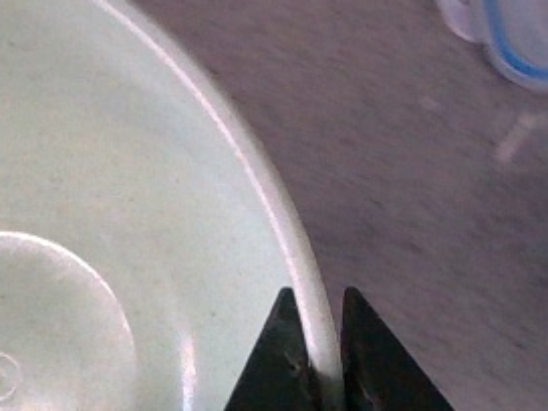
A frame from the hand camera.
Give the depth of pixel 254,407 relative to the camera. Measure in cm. 8.0 cm
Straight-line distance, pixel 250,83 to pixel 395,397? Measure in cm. 26.4 cm
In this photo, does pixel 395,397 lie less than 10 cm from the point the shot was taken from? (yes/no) yes
